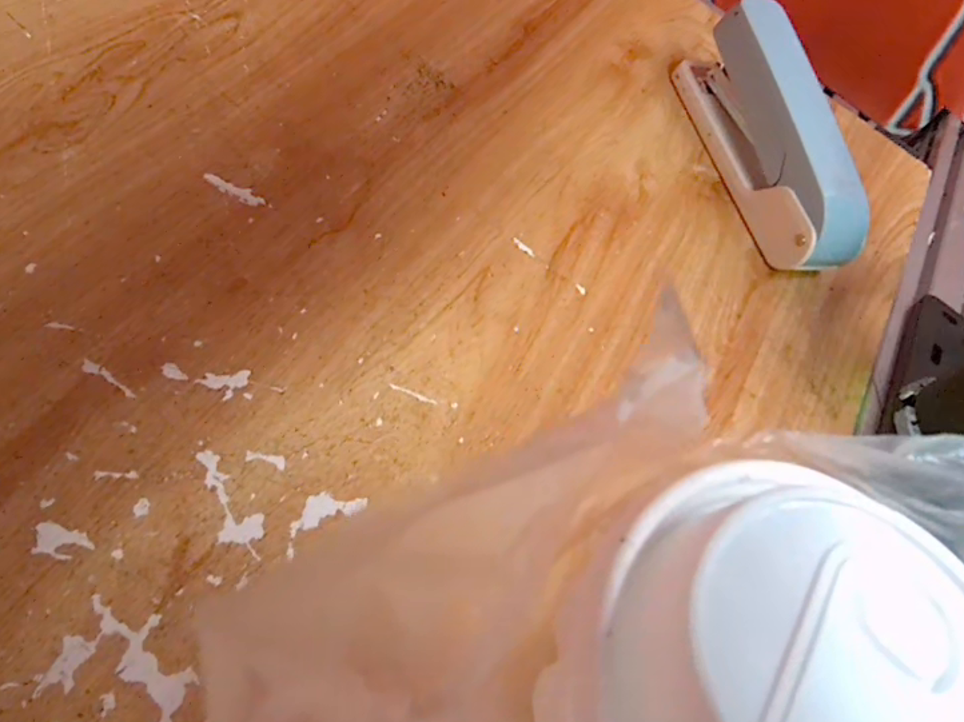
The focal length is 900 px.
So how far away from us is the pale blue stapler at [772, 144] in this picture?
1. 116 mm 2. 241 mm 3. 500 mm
3.
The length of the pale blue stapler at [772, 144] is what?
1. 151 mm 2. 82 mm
1.
